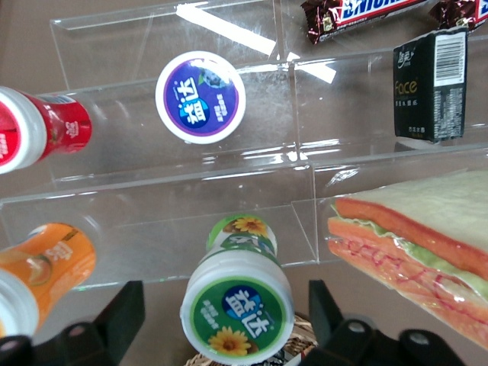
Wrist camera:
The green gum, left or right of the fingertips, and how much? -> Right: 0.6 centimetres.
